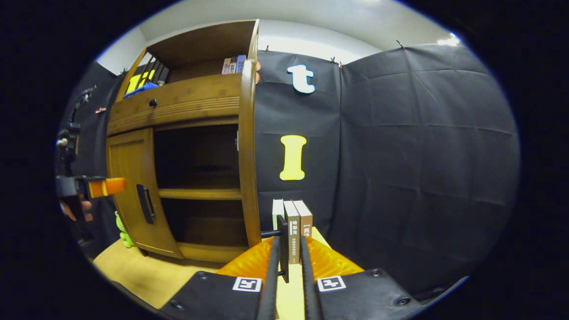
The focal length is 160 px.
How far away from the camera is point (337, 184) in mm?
1121

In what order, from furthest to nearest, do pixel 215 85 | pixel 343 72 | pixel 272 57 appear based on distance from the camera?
pixel 343 72 > pixel 272 57 > pixel 215 85

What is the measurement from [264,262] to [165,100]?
50.6 cm

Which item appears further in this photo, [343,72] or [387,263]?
[343,72]

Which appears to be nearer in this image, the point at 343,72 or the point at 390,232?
the point at 390,232

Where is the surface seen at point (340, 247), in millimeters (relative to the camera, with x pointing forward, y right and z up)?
(1000, 442, -779)

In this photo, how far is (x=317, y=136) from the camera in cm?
107.0

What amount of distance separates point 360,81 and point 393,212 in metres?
1.022

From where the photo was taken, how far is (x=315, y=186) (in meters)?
1.088

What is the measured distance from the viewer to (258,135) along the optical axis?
976mm

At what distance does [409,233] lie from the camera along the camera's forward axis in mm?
541

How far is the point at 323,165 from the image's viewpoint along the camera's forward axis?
1.094m

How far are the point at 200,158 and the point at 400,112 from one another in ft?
3.641

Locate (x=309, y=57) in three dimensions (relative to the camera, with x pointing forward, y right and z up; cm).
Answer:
(105.4, 20.7, 98.9)

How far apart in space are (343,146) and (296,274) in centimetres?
96.1

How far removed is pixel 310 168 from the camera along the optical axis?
1.070m

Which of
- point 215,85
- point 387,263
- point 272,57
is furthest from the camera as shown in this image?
point 272,57

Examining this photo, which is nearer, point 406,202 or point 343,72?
point 406,202

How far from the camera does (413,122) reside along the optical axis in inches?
23.14

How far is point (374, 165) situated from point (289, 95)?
30.13 inches

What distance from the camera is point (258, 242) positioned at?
125 millimetres

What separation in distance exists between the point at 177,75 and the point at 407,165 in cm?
144.3

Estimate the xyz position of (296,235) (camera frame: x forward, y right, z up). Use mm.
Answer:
(493, 42, -302)
